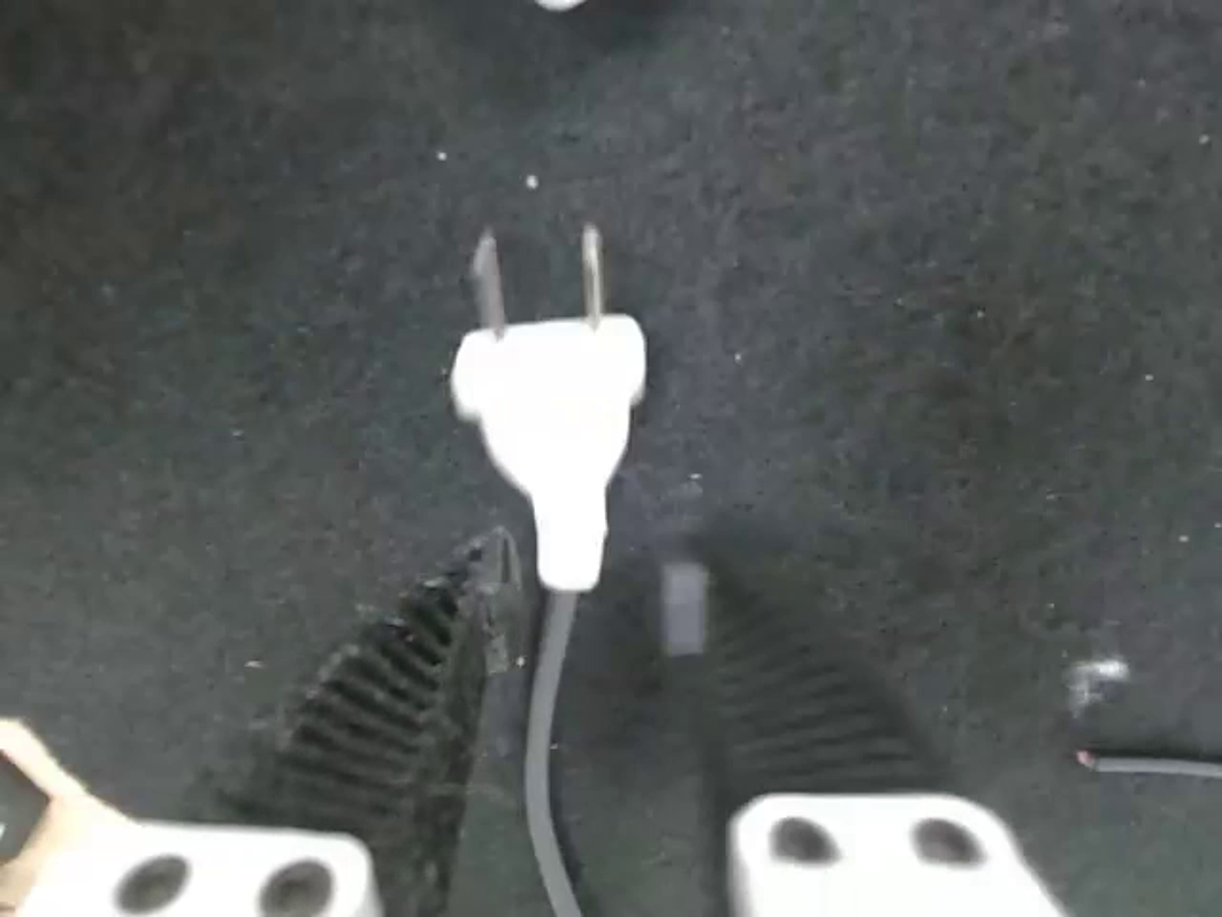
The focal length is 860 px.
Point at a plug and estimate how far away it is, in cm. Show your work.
Pixel: (548, 390)
Opposite edges: (453, 386), (628, 418)
Apparent size = sqrt((628 - 453)**2 + (418 - 386)**2) = 178 px
Real size ~ 2.5 cm
Depth = focal length * real size / apparent size = 860 * 2.5 / 178 = 12.1 cm
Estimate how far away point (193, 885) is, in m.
0.070
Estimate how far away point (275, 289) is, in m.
0.116
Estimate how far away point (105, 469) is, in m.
0.123
